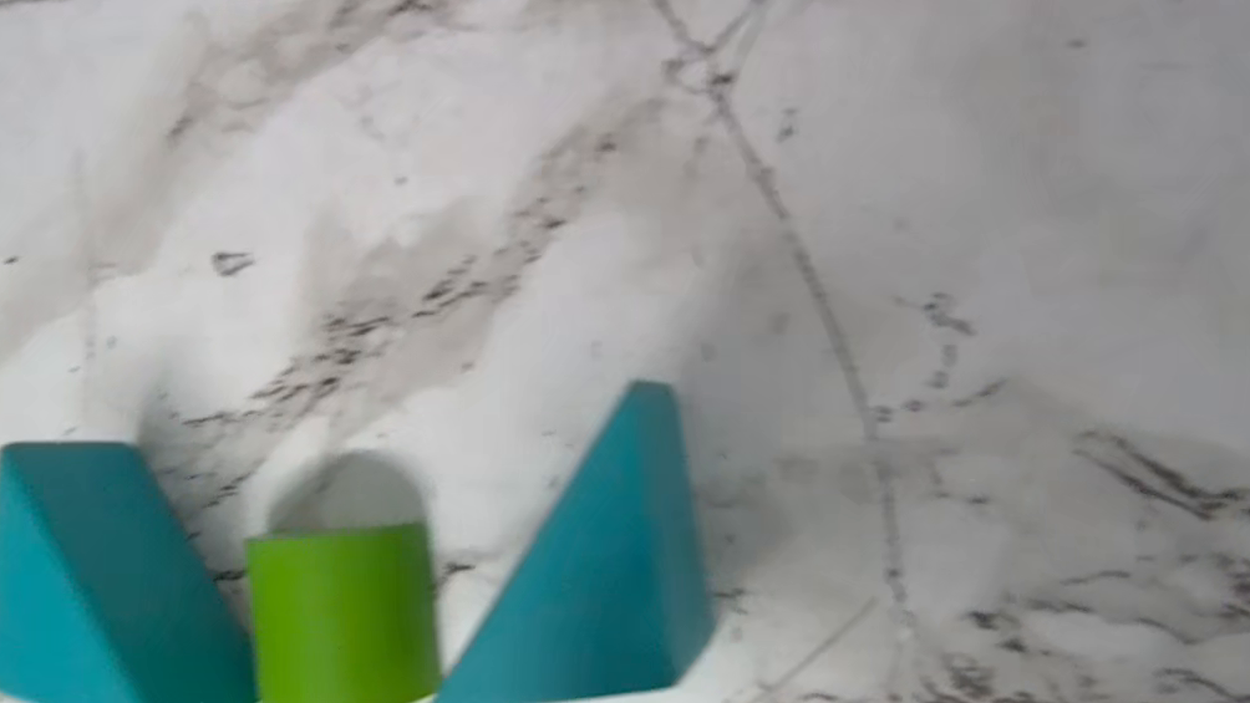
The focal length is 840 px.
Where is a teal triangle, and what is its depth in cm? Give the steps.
Position in the image: (599, 621)
Endpoints: (534, 540), (703, 646)
Size in pixels = sqrt((703 - 534)**2 + (646 - 540)**2) = 199 px
Actual size ~ 3.1 cm
Depth = focal length * actual size / size in pixels = 840 * 3.1 / 199 = 13.1 cm
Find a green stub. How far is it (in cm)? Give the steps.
Position in the image: (341, 585)
Endpoints: (254, 631), (434, 615)
Size in pixels = sqrt((434 - 254)**2 + (631 - 615)**2) = 181 px
Actual size ~ 3.1 cm
Depth = focal length * actual size / size in pixels = 840 * 3.1 / 181 = 14.4 cm
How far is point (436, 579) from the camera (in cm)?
15.8
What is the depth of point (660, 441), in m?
0.136
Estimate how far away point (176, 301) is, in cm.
17.2
